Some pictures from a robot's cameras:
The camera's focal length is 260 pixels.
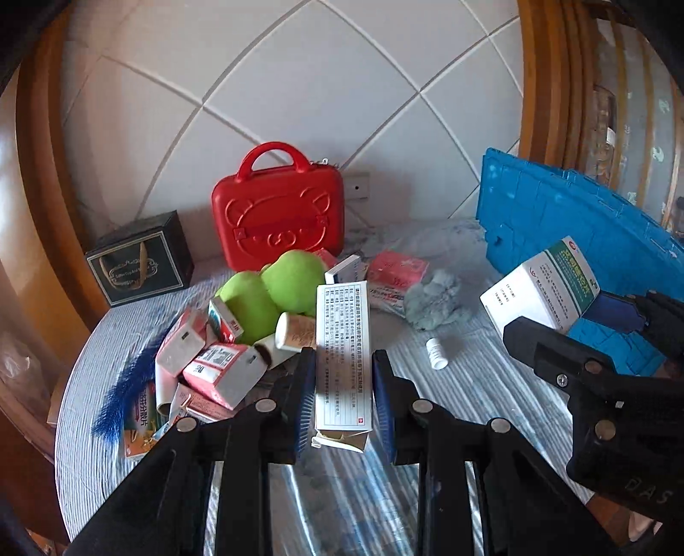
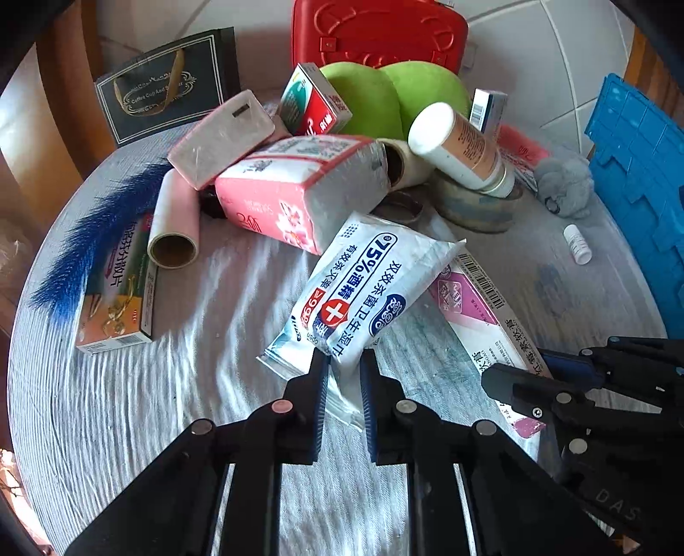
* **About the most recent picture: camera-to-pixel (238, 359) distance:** 163 mm
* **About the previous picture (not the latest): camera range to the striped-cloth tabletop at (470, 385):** 366 mm
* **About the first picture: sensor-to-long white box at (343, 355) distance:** 114 mm
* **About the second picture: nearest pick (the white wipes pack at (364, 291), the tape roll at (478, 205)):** the white wipes pack
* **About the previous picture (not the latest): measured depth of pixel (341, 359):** 114 mm
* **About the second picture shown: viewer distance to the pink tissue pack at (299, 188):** 134 mm
